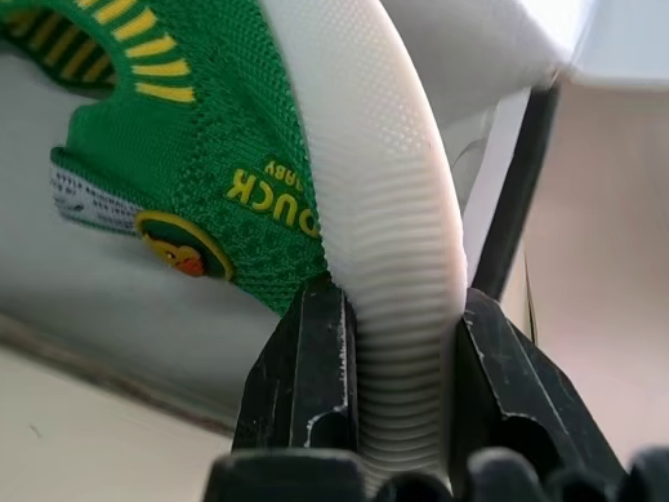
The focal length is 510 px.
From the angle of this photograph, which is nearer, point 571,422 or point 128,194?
point 571,422

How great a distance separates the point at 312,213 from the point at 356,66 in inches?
1.11

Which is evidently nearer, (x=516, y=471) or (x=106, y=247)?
(x=516, y=471)

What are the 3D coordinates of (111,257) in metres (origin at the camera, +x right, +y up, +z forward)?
(-0.055, -0.002, 0.127)

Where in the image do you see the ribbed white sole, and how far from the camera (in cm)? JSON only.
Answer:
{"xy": [391, 285], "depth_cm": 7.7}

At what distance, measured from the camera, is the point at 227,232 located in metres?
0.11

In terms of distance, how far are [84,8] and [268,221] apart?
6.0 cm

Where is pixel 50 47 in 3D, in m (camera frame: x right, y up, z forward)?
(-0.066, 0.047, 0.121)

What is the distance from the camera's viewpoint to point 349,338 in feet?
0.23

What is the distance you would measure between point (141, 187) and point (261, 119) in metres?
0.03

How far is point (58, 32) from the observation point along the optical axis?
119mm

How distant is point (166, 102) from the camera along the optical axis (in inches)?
4.28

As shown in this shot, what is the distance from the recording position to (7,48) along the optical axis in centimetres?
12.3

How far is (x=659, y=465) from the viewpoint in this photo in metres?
0.05

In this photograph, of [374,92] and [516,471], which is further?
[374,92]

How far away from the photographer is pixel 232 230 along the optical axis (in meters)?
0.11

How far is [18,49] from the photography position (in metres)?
0.12

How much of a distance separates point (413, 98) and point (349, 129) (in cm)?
1.1
